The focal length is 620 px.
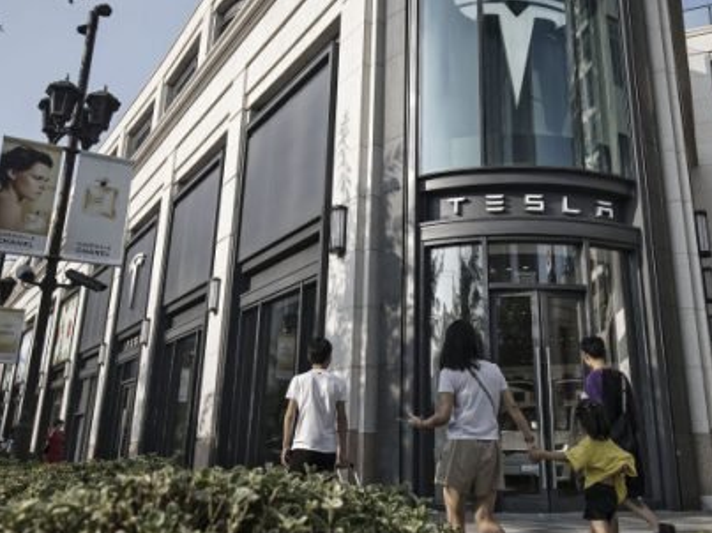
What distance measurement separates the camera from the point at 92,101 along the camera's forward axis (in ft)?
36.2

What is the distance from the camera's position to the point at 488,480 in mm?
4773

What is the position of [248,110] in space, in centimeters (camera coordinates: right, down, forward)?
(-259, -385, 1566)

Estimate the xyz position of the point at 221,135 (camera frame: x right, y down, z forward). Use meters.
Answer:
(-3.49, -3.52, 17.07)

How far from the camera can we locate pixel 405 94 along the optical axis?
10.3m

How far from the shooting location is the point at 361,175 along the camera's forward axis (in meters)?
10.2

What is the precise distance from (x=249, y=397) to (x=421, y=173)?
6.35m

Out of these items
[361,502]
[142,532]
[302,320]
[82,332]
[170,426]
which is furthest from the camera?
[82,332]

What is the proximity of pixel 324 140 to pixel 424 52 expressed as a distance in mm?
2609

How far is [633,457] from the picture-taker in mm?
4836

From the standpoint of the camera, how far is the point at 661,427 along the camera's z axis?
8.71m

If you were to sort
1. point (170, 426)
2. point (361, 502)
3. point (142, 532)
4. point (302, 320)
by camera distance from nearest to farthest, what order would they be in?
point (142, 532)
point (361, 502)
point (302, 320)
point (170, 426)

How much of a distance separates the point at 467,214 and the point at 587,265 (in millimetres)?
2008

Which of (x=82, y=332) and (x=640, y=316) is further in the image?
(x=82, y=332)

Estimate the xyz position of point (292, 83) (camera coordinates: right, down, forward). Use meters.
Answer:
(-1.33, -3.97, 13.64)

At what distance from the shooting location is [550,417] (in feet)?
28.2

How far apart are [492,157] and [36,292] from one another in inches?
1726

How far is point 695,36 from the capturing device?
68.3 ft

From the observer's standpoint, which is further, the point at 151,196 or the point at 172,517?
the point at 151,196

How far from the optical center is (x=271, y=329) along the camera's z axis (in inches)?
513

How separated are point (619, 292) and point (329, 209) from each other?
16.7 feet

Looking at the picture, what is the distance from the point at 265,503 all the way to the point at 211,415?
1139 centimetres

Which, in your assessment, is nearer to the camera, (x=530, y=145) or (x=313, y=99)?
(x=530, y=145)
